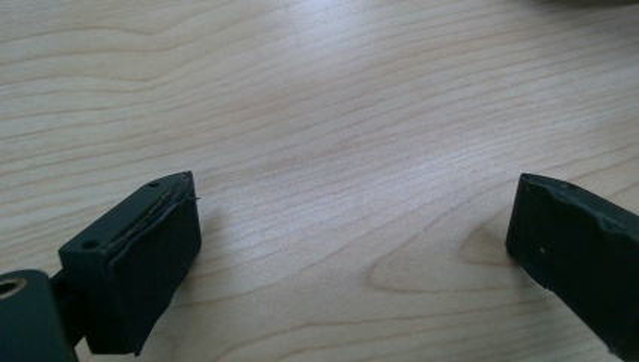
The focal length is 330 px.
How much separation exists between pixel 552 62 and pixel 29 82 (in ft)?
0.660

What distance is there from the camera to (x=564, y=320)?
0.088 metres

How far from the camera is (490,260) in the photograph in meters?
0.094

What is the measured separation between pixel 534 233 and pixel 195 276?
0.087m

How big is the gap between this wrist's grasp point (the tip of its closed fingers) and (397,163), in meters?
0.018

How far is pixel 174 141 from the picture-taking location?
0.369 feet

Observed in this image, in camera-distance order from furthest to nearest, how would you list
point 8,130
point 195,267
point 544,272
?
point 8,130 → point 195,267 → point 544,272

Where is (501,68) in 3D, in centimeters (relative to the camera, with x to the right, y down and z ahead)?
(6.9, -4.3, 12.4)

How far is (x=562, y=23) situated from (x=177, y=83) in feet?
0.517

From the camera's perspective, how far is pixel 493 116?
4.54 inches

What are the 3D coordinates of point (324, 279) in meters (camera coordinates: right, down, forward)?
(0.001, 0.028, 0.093)

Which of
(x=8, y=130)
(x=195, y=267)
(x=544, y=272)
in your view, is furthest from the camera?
(x=8, y=130)

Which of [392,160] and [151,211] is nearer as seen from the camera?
[151,211]

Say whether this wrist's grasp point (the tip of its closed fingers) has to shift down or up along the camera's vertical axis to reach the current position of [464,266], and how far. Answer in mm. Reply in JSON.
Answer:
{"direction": "down", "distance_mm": 23}

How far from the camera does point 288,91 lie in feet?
0.396

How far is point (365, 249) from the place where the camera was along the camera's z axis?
96mm

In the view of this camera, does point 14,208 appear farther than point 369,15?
No

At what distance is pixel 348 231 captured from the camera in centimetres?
9.9

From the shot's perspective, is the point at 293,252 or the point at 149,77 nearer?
the point at 293,252

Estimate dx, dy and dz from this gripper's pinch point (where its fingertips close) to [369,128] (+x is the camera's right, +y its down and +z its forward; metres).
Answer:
(0.008, -0.020, 0.002)

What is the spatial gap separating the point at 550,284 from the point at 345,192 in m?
0.057

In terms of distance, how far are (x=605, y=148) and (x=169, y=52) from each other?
6.40 inches

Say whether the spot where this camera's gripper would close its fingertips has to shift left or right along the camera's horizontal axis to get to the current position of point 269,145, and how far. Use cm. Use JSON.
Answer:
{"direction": "left", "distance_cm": 2.7}

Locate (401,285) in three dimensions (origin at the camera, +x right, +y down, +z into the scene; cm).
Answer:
(2.3, 2.9, 9.2)

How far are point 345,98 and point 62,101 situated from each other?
0.105 metres

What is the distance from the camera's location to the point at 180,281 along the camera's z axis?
79 mm

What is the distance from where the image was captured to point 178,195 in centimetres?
7.8
